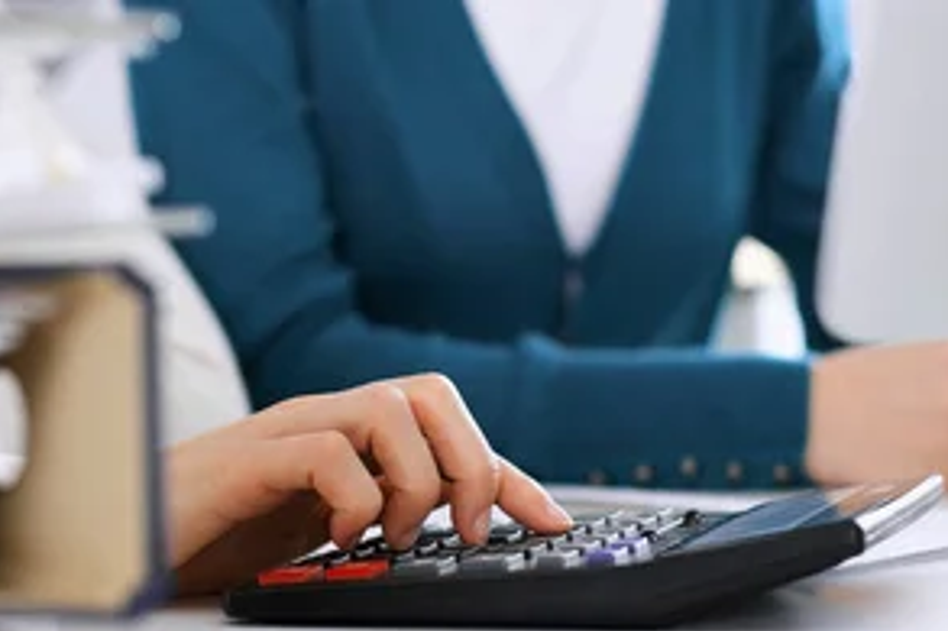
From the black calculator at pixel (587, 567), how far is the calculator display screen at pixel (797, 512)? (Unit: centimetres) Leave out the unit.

8.1

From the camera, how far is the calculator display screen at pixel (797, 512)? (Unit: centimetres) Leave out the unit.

92.8

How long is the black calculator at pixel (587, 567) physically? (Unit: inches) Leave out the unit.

7.6

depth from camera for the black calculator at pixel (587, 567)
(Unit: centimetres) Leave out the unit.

87.8

